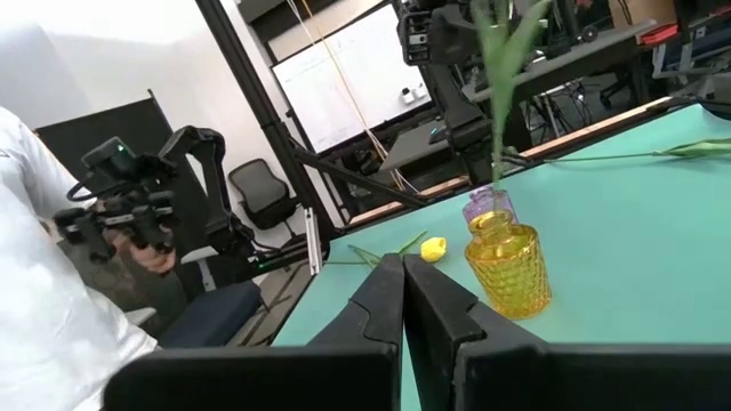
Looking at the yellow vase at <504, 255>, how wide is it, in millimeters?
65
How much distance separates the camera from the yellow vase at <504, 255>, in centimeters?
35.8
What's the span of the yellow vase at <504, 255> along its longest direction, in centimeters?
11.2
